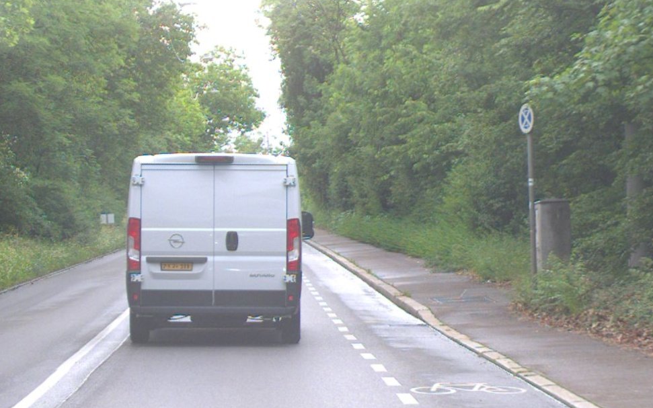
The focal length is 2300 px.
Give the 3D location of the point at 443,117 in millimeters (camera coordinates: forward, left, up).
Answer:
(60622, -3064, 2251)

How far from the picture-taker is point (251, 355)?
2382 cm

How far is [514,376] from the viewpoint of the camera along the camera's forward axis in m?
20.6

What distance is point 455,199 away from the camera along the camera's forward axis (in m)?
60.6

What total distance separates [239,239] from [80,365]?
3758mm

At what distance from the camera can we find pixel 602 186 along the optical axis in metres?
34.5

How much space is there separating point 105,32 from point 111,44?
2.84m

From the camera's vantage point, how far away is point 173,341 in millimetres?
26288

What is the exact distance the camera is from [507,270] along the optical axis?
41.6 meters

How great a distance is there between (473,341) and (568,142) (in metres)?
12.1

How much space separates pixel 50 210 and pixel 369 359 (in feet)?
154

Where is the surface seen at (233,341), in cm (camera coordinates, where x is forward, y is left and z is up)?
(2637, 107, -156)

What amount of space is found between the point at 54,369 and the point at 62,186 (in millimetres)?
55427

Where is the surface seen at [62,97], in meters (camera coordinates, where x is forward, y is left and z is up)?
(64.01, 7.35, 2.93)

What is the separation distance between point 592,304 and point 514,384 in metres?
9.19

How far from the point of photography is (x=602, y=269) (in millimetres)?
33650

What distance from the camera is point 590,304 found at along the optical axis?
30013 mm

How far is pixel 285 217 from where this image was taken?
84.7 feet
